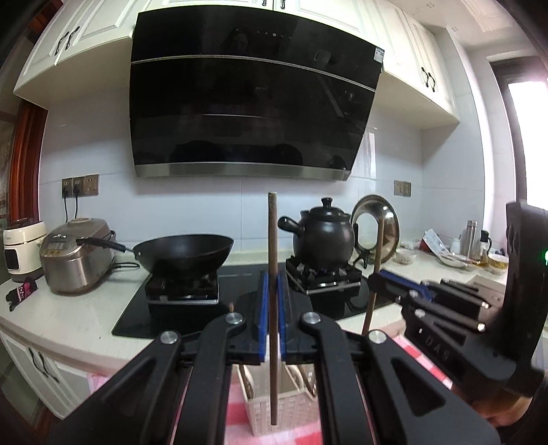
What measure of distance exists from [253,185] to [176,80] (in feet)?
1.78

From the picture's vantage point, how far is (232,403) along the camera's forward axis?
0.31 m

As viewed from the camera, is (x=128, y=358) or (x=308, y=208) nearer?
(x=128, y=358)

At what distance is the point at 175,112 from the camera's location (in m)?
0.58

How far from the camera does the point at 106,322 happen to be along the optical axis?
364mm

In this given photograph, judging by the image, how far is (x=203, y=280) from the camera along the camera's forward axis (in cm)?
55.4

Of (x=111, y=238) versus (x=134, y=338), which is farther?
(x=111, y=238)

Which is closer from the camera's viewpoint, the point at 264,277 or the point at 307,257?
the point at 264,277

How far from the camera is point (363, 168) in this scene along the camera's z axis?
104.1 cm

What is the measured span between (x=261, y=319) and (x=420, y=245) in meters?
1.38

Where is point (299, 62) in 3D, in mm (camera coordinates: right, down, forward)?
(88, -548, 549)

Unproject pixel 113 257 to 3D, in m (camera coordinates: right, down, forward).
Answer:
(-0.638, 0.127, 0.663)

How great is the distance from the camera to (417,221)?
1224 millimetres

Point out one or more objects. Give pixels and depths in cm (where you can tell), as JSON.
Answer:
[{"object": "range hood", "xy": [253, 113], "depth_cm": 65.0}, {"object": "brown wooden chopstick", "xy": [273, 240]}, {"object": "black wok", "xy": [183, 250], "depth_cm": 68.1}, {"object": "white slotted utensil basket", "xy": [284, 416]}, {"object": "rice cooker", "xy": [77, 255]}, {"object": "white counter", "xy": [79, 322]}]

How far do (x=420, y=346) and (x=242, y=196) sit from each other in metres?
0.86

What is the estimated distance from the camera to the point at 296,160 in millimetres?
807

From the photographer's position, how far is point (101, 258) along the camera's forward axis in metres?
0.56

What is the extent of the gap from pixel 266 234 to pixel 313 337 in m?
0.88
